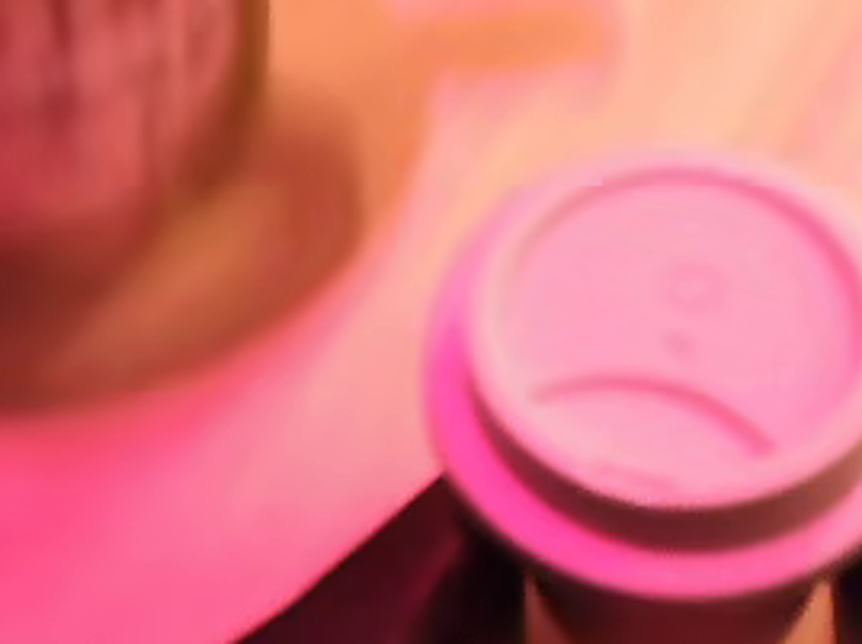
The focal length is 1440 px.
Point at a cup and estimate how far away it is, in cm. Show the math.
Location: (684, 382)
Edge pixels: (500, 213), (847, 560)
Size in the image = √((847 - 500)² + (560 - 213)²) = 491 px
Real size ≈ 3.3 cm
Depth = focal length × real size / size in the image = 1440 × 3.3 / 491 = 9.7 cm
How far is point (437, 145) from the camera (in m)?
0.17
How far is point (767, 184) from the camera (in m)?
0.10
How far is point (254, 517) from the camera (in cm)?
13.9
